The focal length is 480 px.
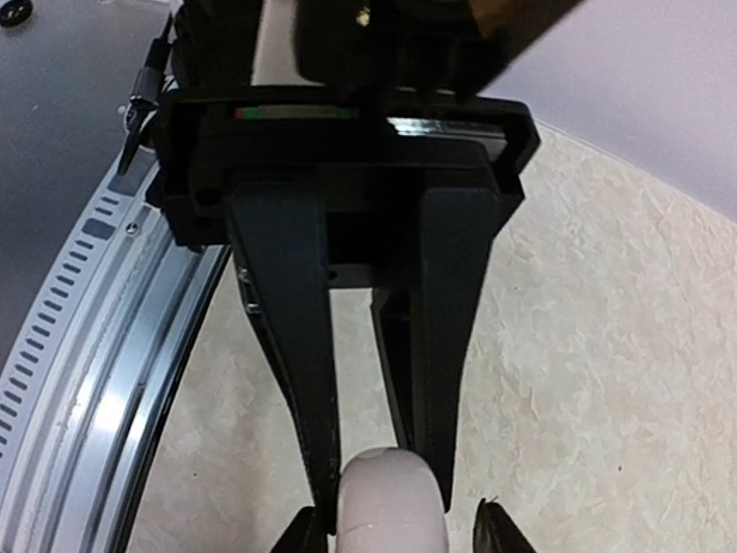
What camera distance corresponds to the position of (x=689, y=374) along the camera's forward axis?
0.40 m

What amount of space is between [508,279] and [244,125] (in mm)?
337

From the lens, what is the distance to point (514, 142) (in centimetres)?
12.5

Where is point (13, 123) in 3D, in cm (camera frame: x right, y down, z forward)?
(-35.5, -15.1, 37.2)

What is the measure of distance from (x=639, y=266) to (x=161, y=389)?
0.46 meters

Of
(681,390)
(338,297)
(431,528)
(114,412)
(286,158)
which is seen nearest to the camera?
(431,528)

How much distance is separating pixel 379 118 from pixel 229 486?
0.900 ft

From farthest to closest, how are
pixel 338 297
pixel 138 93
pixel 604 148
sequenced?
1. pixel 604 148
2. pixel 338 297
3. pixel 138 93

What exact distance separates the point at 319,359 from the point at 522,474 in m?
0.30

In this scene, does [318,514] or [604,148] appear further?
[604,148]

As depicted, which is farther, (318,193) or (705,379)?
(705,379)

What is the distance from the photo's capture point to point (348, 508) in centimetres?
8.0

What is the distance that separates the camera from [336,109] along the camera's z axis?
11.0cm

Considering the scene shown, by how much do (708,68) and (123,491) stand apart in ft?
2.20

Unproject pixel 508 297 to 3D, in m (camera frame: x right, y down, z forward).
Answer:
(0.118, 0.018, 0.395)

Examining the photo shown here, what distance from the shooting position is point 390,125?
11.0 centimetres

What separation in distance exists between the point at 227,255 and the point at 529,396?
0.868 ft

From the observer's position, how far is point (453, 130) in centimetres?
11.7

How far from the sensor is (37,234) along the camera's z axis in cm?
33.6

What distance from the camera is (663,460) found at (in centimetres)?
35.8

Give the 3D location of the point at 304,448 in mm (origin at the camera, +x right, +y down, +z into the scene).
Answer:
(-14, 36, 97)

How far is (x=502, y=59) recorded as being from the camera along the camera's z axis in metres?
0.07
